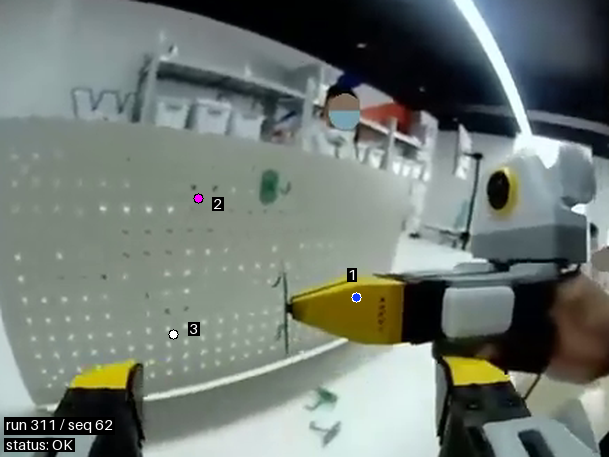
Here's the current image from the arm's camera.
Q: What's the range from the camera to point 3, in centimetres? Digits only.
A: 34.6
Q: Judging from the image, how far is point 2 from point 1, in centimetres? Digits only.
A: 26.1
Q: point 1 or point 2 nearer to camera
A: point 1
